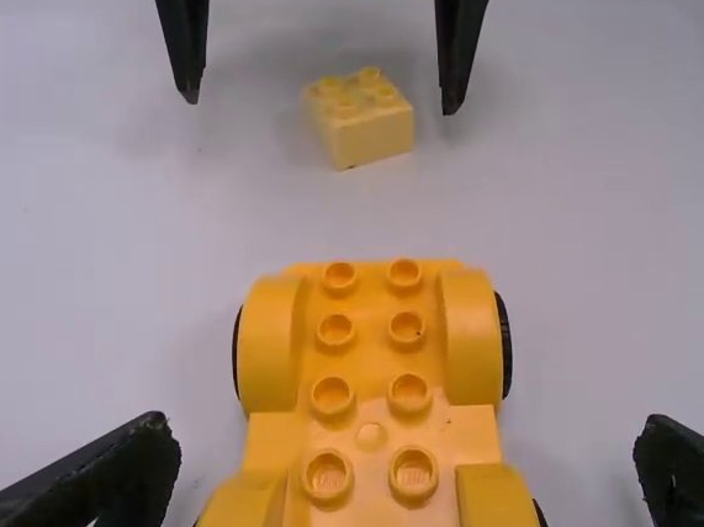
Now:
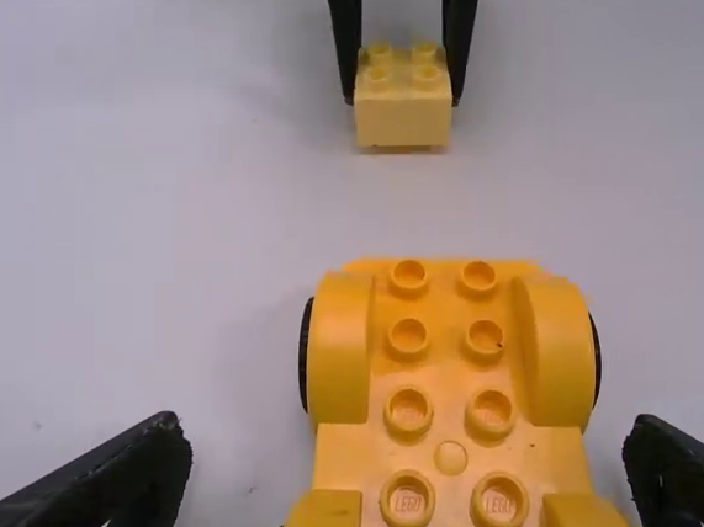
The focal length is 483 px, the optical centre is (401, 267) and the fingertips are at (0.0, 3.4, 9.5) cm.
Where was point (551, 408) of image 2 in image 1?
[462, 386]
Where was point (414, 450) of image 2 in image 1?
[338, 433]
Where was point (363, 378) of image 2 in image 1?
[289, 370]
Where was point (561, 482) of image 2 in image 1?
[473, 453]
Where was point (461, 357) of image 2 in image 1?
[384, 347]
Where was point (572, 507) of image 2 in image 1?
[477, 475]
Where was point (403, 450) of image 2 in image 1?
[328, 433]
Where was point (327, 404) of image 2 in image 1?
[256, 395]
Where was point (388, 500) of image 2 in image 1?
[311, 477]
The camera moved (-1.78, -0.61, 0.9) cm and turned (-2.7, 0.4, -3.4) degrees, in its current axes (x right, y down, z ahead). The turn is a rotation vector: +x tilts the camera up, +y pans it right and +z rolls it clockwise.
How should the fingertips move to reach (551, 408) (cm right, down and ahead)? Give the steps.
In image 1: (462, 386)
Lens distortion: small
Corrected for the turn = (462, 386) rotated by (2.7, -0.4, 3.4) degrees = (452, 365)
Shift in x = 452 − 551 = -99 px
Pixels from centre = 452 − 401 = 51 px
Depth = (focal length × move right − pixels from centre × move ahead) ÷ shift = (483 × (-1.78) − 51 × 0.9) ÷ (-99) = (-859.74 − 45.9) ÷ (-99) = -905.64 ÷ (-99) = 9.1 cm
Right of the camera = (x − centre x) × depth ÷ focal length = (551 − 401) × 9.1 ÷ 483 = 2.8 cm
Down from the camera = (y − centre y) × depth ÷ focal length = (408 − 267) × 9.1 ÷ 483 = 2.7 cm
Offset = (right, down, depth) − fingertips = (2.8, 2.7, 9.1) − (0.0, 3.4, 9.5) = (2.8, -0.7, -0.4) cm
Is that point where the fingertips would close? maybe
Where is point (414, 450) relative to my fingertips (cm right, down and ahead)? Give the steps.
In image 1: (338, 433)
Lens distortion: small
Corrected for the turn = (338, 433) rotated by (2.7, -0.4, 3.4) degrees = (327, 404)
Shift in x = 327 − 414 = -87 px
Pixels from centre = 327 − 401 = -74 px
Depth = (focal length × move right − pixels from centre × move ahead) ÷ shift = (483 × (-1.78) − (-74) × 0.9) ÷ (-87) = (-859.74 − (-66.6)) ÷ (-87) = -793.14 ÷ (-87) = 9.1 cm
Right of the camera = (x − centre x) × depth ÷ focal length = (414 − 401) × 9.1 ÷ 483 = 0.2 cm
Down from the camera = (y − centre y) × depth ÷ focal length = (450 − 267) × 9.1 ÷ 483 = 3.4 cm
Offset = (right, down, depth) − fingertips = (0.2, 3.4, 9.1) − (0.0, 3.4, 9.5) = (0.2, 0.0, -0.4) cm
Is that point where the fingertips would close? yes
